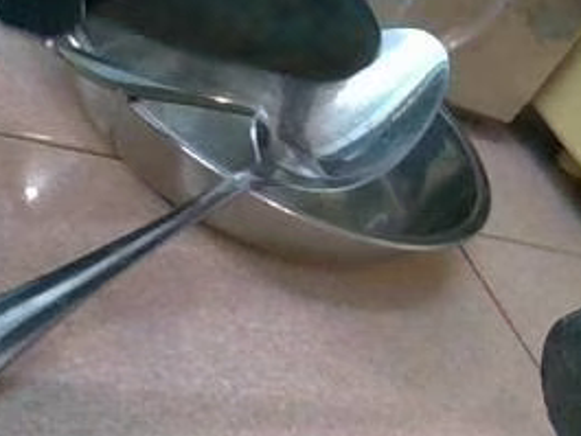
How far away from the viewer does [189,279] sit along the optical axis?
0.792ft

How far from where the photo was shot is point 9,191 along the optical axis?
0.759 ft

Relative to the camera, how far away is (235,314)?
0.788 ft

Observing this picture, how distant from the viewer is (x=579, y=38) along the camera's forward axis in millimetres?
406

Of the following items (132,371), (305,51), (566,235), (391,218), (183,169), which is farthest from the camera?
(566,235)

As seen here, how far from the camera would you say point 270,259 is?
0.883 feet

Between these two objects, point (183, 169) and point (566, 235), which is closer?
point (183, 169)

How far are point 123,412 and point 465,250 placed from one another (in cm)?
18.1

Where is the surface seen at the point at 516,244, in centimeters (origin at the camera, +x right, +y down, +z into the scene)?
(9.0, 1.1, 36.4)

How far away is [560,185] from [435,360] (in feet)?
0.623

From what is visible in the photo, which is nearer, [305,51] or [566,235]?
[305,51]

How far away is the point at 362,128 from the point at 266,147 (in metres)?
0.030

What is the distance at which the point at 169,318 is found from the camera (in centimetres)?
22.5

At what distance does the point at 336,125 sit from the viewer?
238mm

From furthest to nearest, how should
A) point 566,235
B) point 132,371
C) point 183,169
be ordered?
point 566,235, point 183,169, point 132,371

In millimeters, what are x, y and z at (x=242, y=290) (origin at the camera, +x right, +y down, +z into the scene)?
(-14, 21, 249)

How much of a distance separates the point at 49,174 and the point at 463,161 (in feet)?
0.516

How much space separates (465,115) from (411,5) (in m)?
0.071

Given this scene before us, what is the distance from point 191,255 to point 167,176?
0.024 meters

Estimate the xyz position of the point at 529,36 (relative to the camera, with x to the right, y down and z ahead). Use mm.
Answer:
(101, -77, 395)

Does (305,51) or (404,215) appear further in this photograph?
(404,215)

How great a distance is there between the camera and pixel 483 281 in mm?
328

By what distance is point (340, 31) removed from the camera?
18.2 cm
